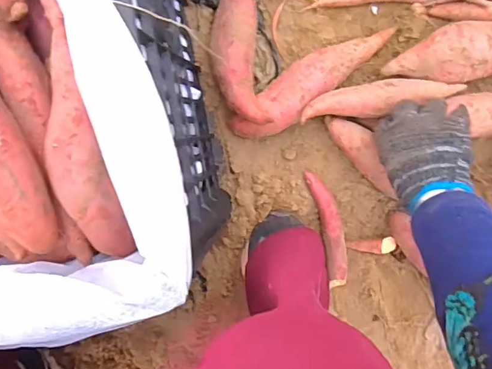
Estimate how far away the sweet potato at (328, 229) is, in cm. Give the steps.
Opposite edges: (315, 175), (342, 286)
Actual size: about 15.3 cm
Apparent size = sqrt((342 - 315)^2 + (286 - 175)^2) = 114 px
Focal length: about 440 px
Distance from the camera = focal length * actual size / apparent size = 440 * 15.3 / 114 = 59.1 cm
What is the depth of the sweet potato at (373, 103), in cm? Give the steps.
Opposite edges: (300, 117), (464, 84)
Actual size: about 20.3 cm
Apparent size = sqrt((464 - 300)^2 + (117 - 84)^2) = 167 px
Distance from the camera = focal length * actual size / apparent size = 440 * 20.3 / 167 = 53.5 cm
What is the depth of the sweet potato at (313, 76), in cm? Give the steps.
Opposite edges: (256, 138), (384, 30)
Actual size: about 21.1 cm
Apparent size = sqrt((384 - 256)^2 + (138 - 30)^2) = 167 px
Distance from the camera = focal length * actual size / apparent size = 440 * 21.1 / 167 = 55.6 cm
